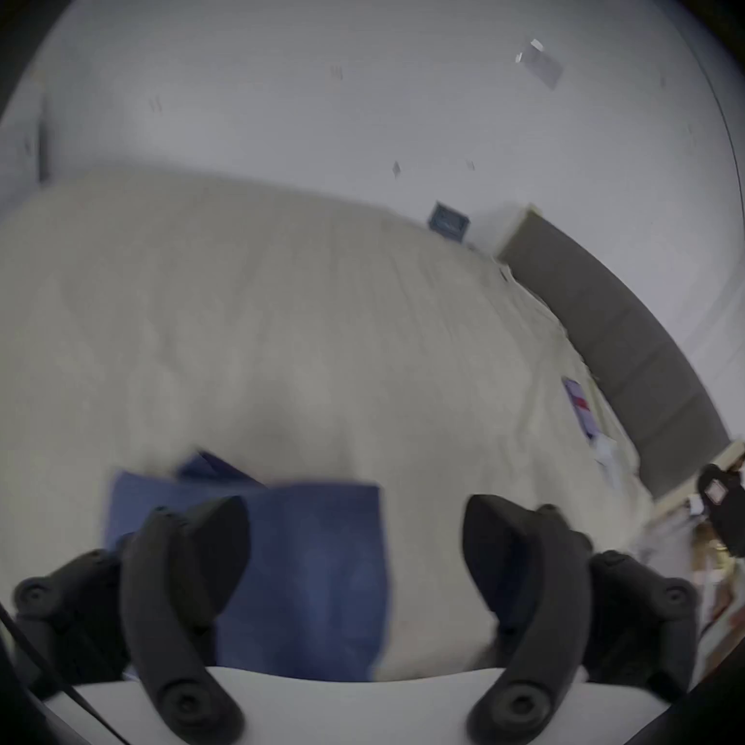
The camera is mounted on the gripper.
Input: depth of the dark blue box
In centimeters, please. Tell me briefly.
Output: Looks like 103.2 centimetres.
